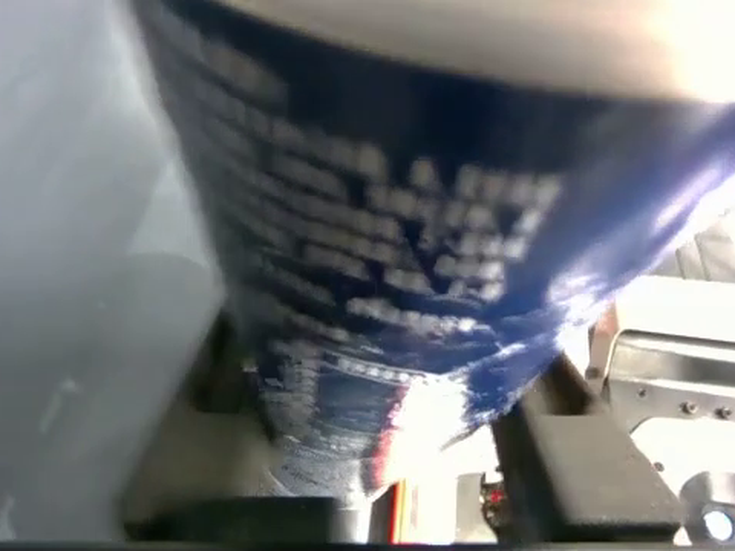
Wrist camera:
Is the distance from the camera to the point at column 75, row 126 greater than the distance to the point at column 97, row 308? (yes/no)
yes

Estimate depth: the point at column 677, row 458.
Roughly 0.364 meters from the viewpoint.

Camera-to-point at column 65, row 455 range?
That's 0.185 meters.

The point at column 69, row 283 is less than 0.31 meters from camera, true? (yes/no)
yes

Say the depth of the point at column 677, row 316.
It's 0.415 meters away.

